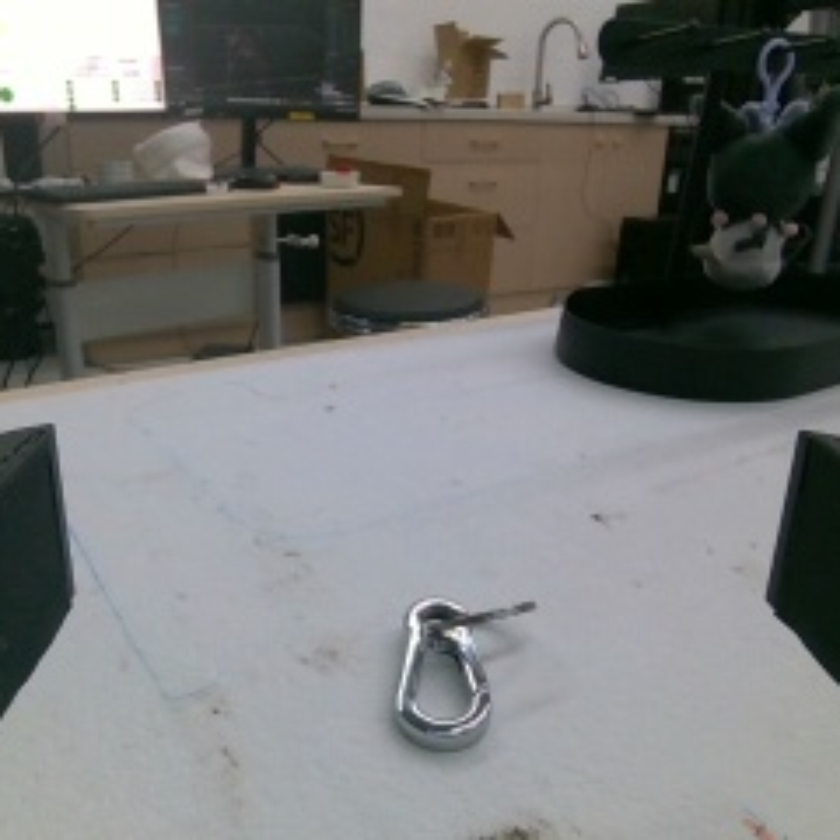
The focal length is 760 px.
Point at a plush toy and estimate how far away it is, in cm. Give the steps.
Location: (771, 148)
Opposite edges: (715, 158), (806, 195)
Size in the image = sqrt((806 - 715)^2 + (195 - 158)^2) = 98 px
Actual size: about 6.2 cm
Depth = focal length * actual size / size in the image = 760 * 6.2 / 98 = 48.1 cm
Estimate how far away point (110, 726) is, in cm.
18.7
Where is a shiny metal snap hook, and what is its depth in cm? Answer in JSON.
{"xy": [439, 621], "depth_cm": 21.8}
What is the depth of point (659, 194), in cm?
339.2
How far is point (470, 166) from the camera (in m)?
2.881
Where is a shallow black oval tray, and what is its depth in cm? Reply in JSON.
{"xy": [670, 351], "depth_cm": 40.3}
